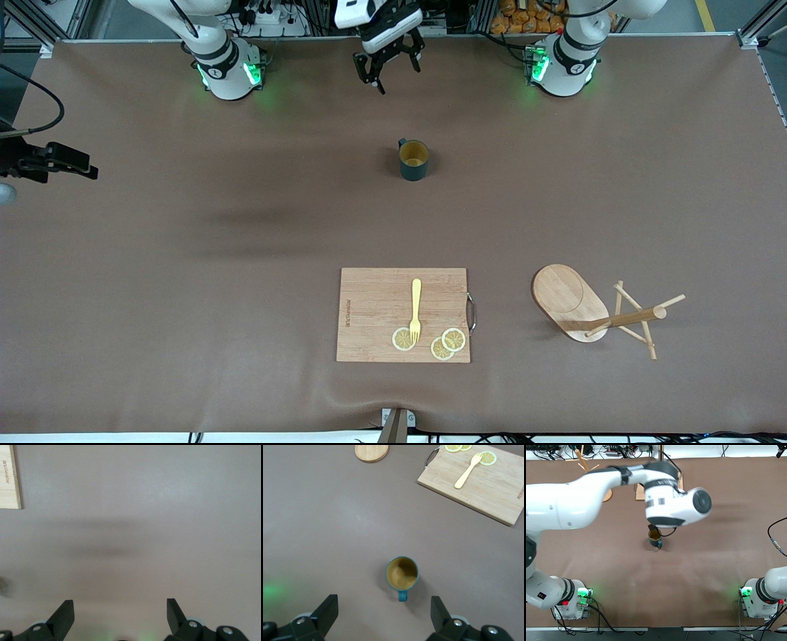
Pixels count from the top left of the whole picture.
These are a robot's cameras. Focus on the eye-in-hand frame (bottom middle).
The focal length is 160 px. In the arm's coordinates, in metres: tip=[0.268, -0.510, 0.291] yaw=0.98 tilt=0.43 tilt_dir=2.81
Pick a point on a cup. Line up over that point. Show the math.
Cup: at (402, 574)
Where the gripper would land: (402, 600)
Error right in the picture ~ -0.003 m
Error up in the picture ~ 0.070 m
Picture right, in the arm's axes = (cos(yaw), sin(yaw)) = (cos(0.98), sin(0.98)) = (0.557, 0.830)
Picture up, in the arm's axes = (-sin(yaw), cos(yaw)) = (-0.830, 0.557)
Move = error right * picture right + error up * picture up = -0.003 * (0.557, 0.830) + 0.070 * (-0.830, 0.557) = (-0.060, 0.037) m
New position = tip + move = (0.268, -0.510) + (-0.060, 0.037) = (0.208, -0.473) m
Length of the move = sqrt((-0.060)**2 + 0.037**2) = 0.070 m
Lined up before moving (within 0.02 m)? 0.070 >= 0.02, so no
